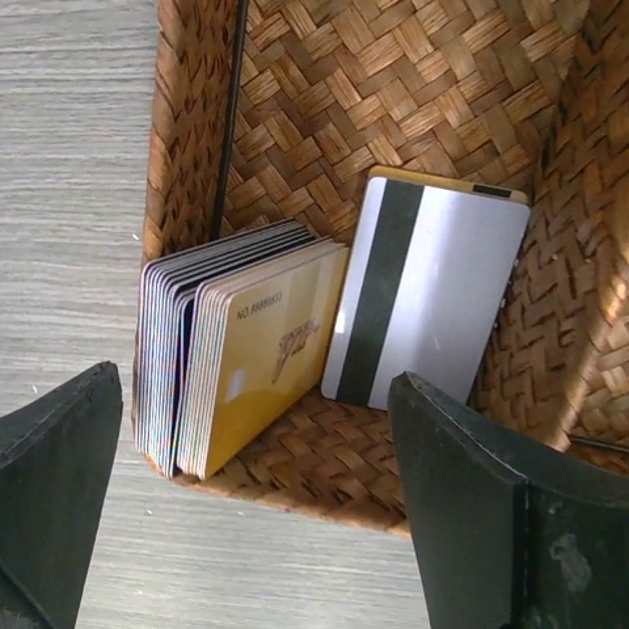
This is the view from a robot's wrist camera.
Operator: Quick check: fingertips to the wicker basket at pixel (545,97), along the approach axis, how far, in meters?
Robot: 0.089 m
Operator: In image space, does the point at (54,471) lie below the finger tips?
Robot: yes
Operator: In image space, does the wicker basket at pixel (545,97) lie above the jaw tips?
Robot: yes
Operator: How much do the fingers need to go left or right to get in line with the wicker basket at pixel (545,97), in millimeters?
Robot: 94 mm right
